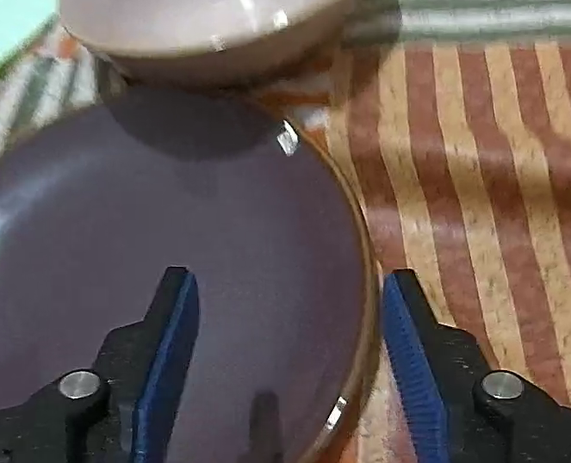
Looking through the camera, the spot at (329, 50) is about 23.4 cm away.
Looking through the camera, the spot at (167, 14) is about 26.9 cm away.
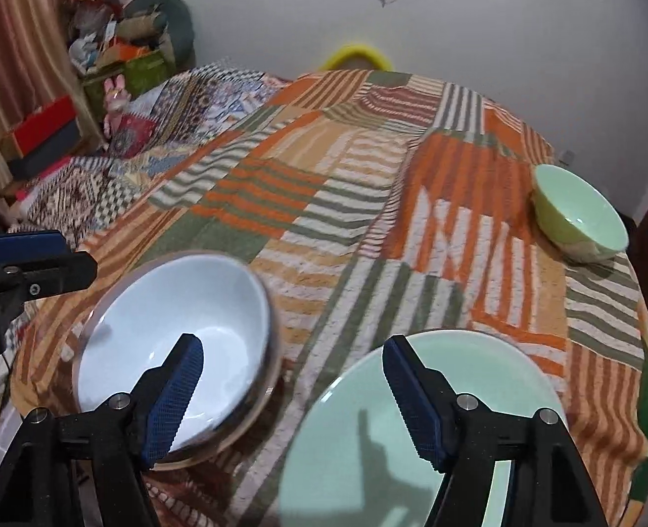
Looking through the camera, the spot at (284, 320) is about 22.3 cm away.
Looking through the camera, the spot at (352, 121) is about 49.9 cm away.
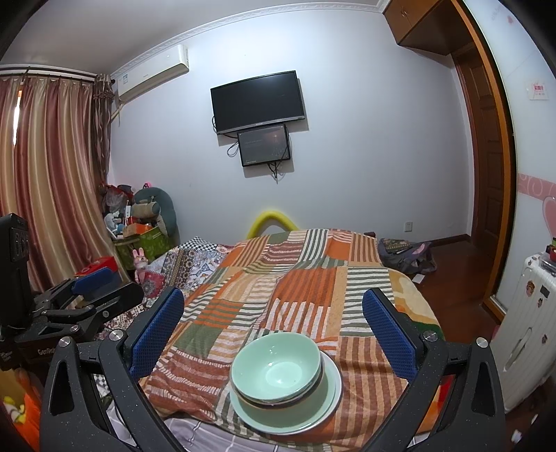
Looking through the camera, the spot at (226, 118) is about 153.2 cm away.
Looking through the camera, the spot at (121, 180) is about 185.1 cm away.
